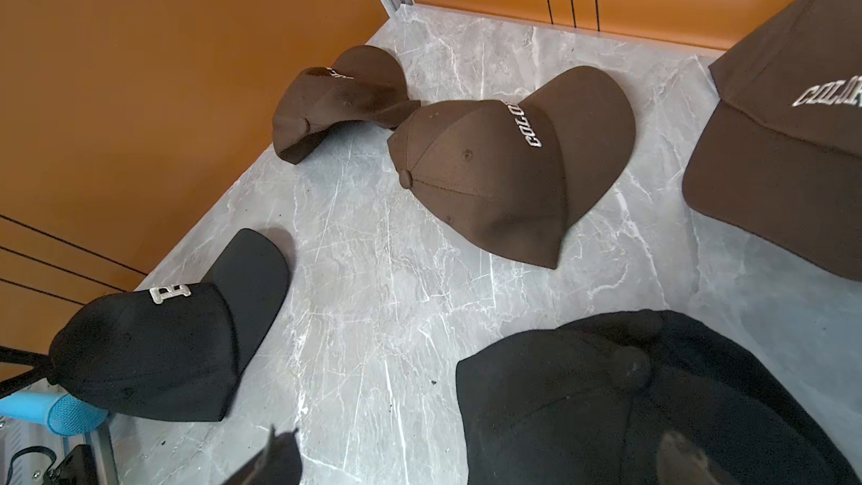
So if I just push forward from here, do I pass within 0.5 inches of the brown cap at (508,169)? (Y/N)
Answer:
N
Please estimate the fingertips' distance from the black cap at (153,353). (Unit: inches) Just the number.
Answer:
16.6
From where this photo was taken, how far away is the brown cap at (508,169), in inches? Just the number.
Answer:
11.8
